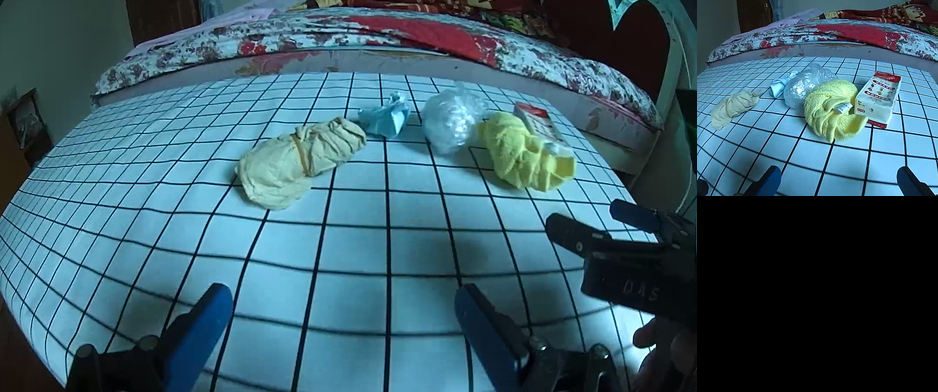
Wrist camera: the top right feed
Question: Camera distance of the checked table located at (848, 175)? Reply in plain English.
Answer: Judging by eye, the checked table located at (848, 175) is 12.6 centimeters from the camera.

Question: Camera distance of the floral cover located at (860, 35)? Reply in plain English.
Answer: Judging by eye, the floral cover located at (860, 35) is 43.2 centimeters from the camera.

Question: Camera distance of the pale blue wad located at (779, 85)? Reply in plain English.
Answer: Judging by eye, the pale blue wad located at (779, 85) is 25.2 centimeters from the camera.

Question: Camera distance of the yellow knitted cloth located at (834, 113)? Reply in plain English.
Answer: Judging by eye, the yellow knitted cloth located at (834, 113) is 14.8 centimeters from the camera.

